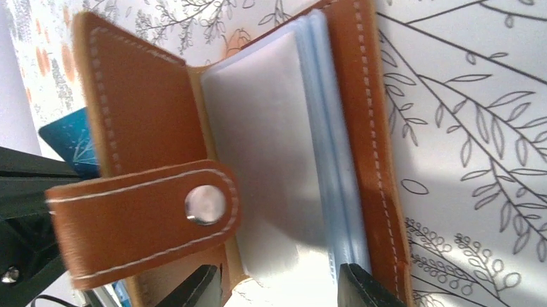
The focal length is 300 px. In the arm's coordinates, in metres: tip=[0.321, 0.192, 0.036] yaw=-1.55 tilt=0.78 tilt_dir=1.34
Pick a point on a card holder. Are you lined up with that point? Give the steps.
Card holder: at (127, 234)
Where the gripper would land if it went straight down: (323, 254)
Offset right in the picture ≈ -0.011 m
Offset up in the picture ≈ 0.026 m
Picture right, in the arm's axes = (cos(yaw), sin(yaw)) = (cos(-1.55), sin(-1.55)) = (0.021, -1.000)
Picture up, in the arm's axes = (-sin(yaw), cos(yaw)) = (1.000, 0.021)
Move = offset right × picture right + offset up × picture up = -0.011 × (0.021, -1.000) + 0.026 × (1.000, 0.021) = (0.026, 0.012) m
Goal = tip + move = (0.321, 0.192) + (0.026, 0.012) = (0.347, 0.204) m
Length of the move = √(0.026² + 0.012²) = 0.029 m
Lined up (within 0.02 m)? 0.029 ≥ 0.02, so no
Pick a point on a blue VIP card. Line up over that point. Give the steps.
Blue VIP card: at (65, 134)
Where the gripper would land if it went straight down: (323, 254)
Offset right in the picture ≈ -0.084 m
Offset up in the picture ≈ 0.043 m
Picture right, in the arm's axes = (cos(yaw), sin(yaw)) = (cos(-1.55), sin(-1.55)) = (0.021, -1.000)
Picture up, in the arm's axes = (-sin(yaw), cos(yaw)) = (1.000, 0.021)
Move = offset right × picture right + offset up × picture up = -0.084 × (0.021, -1.000) + 0.043 × (1.000, 0.021) = (0.041, 0.085) m
Goal = tip + move = (0.321, 0.192) + (0.041, 0.085) = (0.362, 0.277) m
Length of the move = √(0.041² + 0.085²) = 0.094 m
Lined up before the move (within 0.02 m)? 0.094 ≥ 0.02, so no
